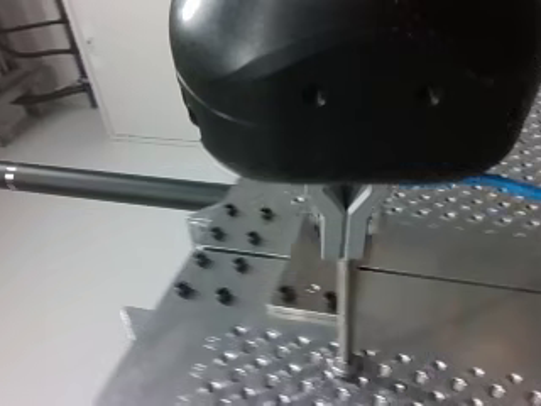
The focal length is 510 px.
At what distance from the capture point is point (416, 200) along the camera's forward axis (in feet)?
1.337

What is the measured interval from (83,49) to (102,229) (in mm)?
628

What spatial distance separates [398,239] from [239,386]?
0.525 ft

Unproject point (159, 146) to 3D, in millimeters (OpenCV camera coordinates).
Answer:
(-399, -204, 1895)

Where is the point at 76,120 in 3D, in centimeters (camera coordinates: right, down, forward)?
(-77.0, -32.6, 212.4)

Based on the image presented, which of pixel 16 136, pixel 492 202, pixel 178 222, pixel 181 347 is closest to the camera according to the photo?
pixel 181 347

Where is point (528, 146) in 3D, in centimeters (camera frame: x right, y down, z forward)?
(23.3, -5.1, 45.3)

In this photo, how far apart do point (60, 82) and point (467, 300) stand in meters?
2.160

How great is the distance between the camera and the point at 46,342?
123.2cm

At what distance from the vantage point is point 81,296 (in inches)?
52.99

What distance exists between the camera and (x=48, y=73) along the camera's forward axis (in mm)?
2153

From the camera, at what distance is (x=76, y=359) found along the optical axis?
1180 mm

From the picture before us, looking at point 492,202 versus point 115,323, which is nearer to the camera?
point 492,202

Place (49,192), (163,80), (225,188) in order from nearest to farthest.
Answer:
(225,188), (49,192), (163,80)

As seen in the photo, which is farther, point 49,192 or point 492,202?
point 49,192

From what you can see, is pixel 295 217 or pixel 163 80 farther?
pixel 163 80

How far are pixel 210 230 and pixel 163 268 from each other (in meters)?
1.046

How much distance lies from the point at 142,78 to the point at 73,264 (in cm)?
67.4

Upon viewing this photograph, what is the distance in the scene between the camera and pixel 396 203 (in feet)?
1.333

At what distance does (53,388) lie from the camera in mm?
1119

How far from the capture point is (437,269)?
34.2 cm

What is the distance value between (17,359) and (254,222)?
1029 mm

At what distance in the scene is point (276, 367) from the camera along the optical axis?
0.293 m
